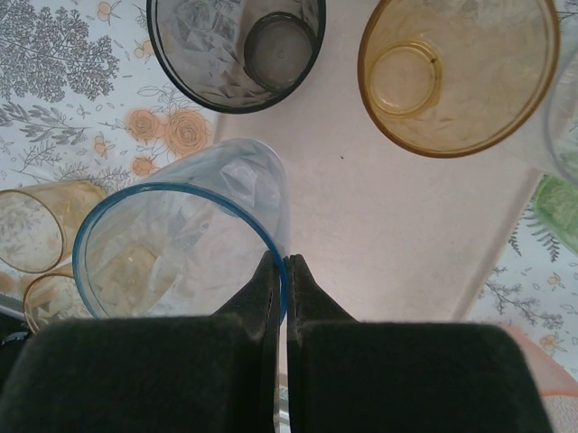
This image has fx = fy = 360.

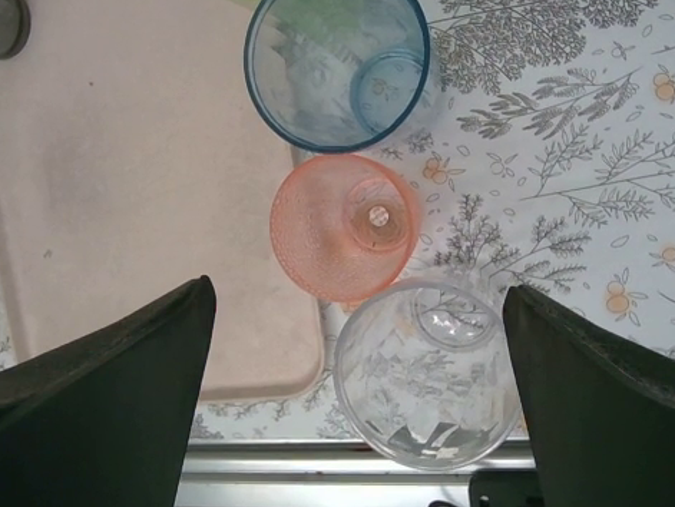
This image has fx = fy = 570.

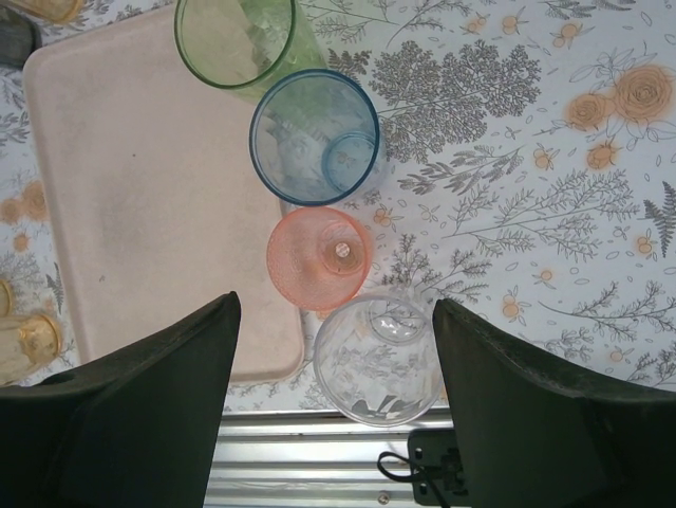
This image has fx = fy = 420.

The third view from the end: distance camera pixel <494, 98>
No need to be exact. 18 centimeters.
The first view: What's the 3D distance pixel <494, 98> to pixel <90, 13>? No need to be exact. 32 centimeters.
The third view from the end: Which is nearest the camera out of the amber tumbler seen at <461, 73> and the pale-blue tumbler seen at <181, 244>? The pale-blue tumbler.
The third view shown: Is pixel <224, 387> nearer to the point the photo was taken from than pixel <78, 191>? Yes.
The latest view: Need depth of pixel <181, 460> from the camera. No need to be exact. 10 centimeters.
